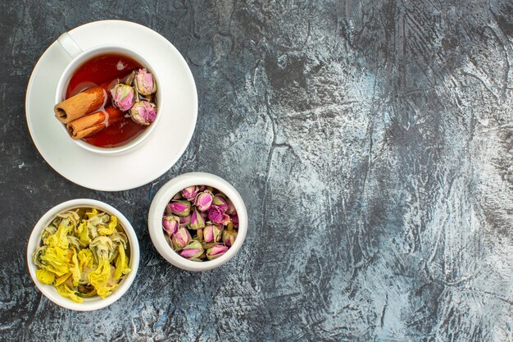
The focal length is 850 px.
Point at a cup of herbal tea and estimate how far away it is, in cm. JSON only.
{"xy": [107, 97], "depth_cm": 73.5}
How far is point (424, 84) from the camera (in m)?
0.83
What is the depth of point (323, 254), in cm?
82.2
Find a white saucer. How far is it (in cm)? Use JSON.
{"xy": [135, 158], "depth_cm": 75.0}
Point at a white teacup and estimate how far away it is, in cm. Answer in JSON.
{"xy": [89, 55], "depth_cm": 71.8}
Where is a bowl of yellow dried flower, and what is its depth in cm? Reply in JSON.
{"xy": [83, 254], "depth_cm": 73.7}
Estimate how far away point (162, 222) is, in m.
0.75
